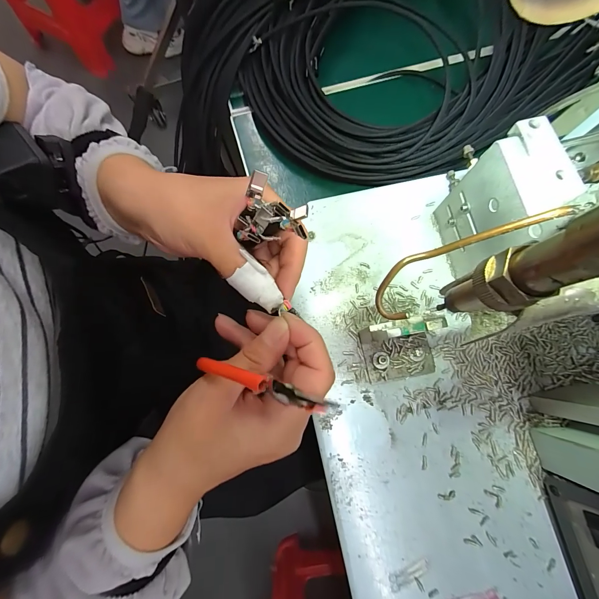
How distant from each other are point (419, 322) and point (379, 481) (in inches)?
4.57

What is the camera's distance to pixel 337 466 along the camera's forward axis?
213 millimetres

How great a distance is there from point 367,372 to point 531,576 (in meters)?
0.17

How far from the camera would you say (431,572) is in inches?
7.89

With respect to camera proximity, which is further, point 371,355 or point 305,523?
point 305,523

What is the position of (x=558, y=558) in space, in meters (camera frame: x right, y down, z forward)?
(0.173, 0.173, 0.201)

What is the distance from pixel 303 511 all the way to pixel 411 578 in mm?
768

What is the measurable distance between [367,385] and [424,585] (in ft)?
0.43

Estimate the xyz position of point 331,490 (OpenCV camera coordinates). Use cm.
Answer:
(2.2, 13.3, 21.0)

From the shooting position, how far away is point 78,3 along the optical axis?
46.60 inches

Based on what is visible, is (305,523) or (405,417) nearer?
(405,417)

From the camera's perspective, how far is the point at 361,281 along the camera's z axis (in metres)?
0.24

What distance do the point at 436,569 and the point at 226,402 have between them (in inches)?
7.30

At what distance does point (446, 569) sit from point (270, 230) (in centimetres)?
24.7

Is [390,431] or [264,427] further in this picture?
[390,431]

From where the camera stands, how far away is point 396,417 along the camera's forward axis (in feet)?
0.72

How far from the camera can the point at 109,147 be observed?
0.692ft

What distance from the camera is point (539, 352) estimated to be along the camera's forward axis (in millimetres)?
227

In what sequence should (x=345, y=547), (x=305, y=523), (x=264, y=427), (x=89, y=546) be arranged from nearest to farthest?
(x=264, y=427), (x=89, y=546), (x=345, y=547), (x=305, y=523)

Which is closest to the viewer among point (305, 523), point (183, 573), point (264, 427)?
point (264, 427)

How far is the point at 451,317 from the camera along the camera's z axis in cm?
23.6

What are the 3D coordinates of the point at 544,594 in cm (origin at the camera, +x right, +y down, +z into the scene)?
(16.0, 19.3, 19.7)

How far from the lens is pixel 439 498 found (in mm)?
209
